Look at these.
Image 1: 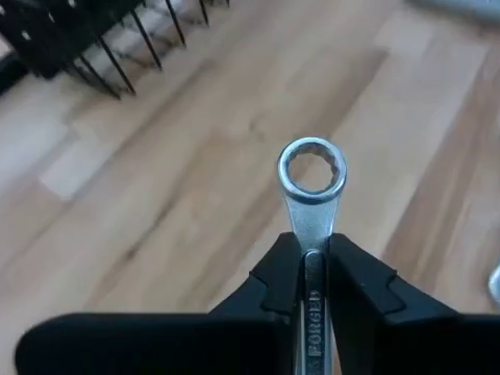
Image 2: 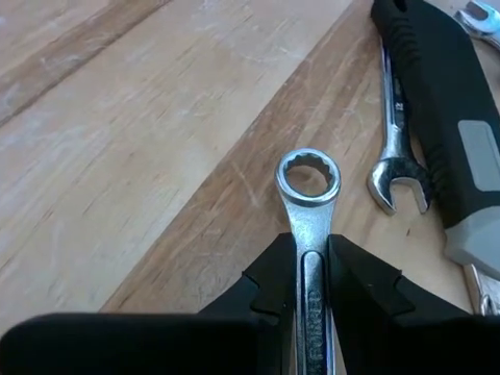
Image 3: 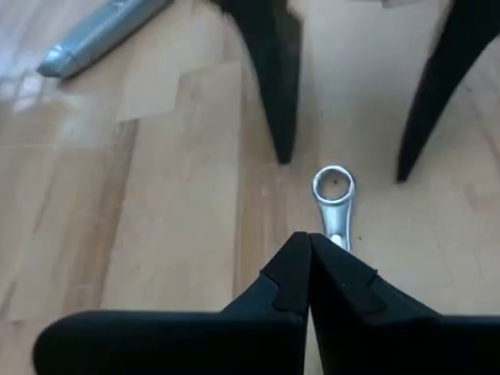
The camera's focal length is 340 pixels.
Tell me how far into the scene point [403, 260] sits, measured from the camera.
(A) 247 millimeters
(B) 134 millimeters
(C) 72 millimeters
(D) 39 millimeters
(B) 134 millimeters

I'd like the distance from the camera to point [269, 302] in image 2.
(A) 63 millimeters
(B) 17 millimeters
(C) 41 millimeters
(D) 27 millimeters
(A) 63 millimeters

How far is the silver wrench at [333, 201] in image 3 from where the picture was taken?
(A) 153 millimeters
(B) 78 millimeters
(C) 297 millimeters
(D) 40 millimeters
(A) 153 millimeters

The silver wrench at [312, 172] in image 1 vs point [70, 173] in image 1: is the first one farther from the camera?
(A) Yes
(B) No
(B) No

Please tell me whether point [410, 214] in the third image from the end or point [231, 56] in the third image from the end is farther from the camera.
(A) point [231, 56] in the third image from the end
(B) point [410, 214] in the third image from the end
(A) point [231, 56] in the third image from the end

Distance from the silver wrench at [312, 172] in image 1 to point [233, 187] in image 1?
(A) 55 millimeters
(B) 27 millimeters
(A) 55 millimeters

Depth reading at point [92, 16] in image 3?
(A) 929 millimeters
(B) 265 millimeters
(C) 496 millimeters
(B) 265 millimeters

